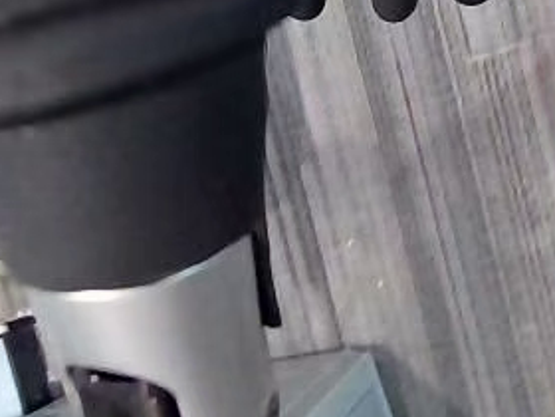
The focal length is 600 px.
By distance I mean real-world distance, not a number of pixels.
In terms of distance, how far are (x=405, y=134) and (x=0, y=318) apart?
2.192ft

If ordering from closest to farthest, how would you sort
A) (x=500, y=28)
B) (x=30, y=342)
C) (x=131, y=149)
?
(x=131, y=149) < (x=500, y=28) < (x=30, y=342)

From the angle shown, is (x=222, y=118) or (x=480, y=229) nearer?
(x=222, y=118)

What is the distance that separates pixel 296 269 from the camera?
27.90 inches

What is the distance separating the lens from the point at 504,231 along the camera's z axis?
1.955ft

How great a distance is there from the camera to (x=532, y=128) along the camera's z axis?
567 mm

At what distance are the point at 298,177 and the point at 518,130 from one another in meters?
0.243

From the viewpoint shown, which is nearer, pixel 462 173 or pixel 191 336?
pixel 191 336

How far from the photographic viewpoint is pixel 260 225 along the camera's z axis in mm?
70

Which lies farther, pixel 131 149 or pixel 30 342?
pixel 30 342

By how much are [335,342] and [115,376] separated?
65.6 centimetres

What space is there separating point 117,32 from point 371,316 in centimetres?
65.1

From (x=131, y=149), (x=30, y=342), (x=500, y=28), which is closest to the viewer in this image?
(x=131, y=149)

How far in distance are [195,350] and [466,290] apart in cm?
59.8

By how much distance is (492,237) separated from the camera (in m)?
0.602

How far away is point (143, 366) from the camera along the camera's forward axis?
6.5 centimetres

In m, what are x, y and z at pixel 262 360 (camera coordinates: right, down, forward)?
(-0.002, 0.018, 0.075)

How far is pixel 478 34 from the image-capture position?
0.571 m

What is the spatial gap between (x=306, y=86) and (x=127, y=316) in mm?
619

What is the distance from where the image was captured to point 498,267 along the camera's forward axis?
60.6 cm

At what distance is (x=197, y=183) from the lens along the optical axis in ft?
0.194

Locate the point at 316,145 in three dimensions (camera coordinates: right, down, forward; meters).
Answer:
(0.043, -0.072, 0.669)

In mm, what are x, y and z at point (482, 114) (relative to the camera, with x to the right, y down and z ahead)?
(204, -95, 585)
